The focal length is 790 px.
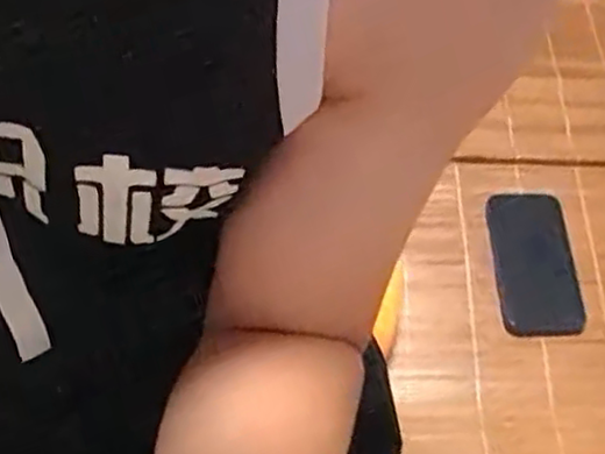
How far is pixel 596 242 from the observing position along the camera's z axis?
2.532ft

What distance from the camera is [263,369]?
35.7cm

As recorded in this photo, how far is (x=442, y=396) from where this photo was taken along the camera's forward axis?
692mm

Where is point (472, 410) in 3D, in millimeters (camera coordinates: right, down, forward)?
(147, 158, 677)

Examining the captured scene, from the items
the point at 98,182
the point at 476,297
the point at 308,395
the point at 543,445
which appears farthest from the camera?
the point at 476,297

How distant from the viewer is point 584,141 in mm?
846

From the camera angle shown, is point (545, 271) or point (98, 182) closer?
point (98, 182)

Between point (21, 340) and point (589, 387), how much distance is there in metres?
0.50

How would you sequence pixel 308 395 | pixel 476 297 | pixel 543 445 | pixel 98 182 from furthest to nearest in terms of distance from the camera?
pixel 476 297, pixel 543 445, pixel 308 395, pixel 98 182

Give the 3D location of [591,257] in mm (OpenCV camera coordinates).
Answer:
(279, 30, 759)

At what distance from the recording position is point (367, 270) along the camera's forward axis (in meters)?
0.37

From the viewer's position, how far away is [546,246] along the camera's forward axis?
0.77m

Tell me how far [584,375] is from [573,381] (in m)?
0.01

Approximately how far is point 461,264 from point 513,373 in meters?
0.12

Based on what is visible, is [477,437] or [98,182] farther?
[477,437]

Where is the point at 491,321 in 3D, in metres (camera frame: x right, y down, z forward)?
(0.176, 0.088, 0.733)

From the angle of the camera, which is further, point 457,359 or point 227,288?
point 457,359

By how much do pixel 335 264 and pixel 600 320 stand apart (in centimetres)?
44.1

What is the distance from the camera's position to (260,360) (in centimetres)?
36.0

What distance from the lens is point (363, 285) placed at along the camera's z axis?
1.218 feet

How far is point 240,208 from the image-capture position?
38.5 centimetres

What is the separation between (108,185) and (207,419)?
105mm

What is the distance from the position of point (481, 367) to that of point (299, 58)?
49.7cm
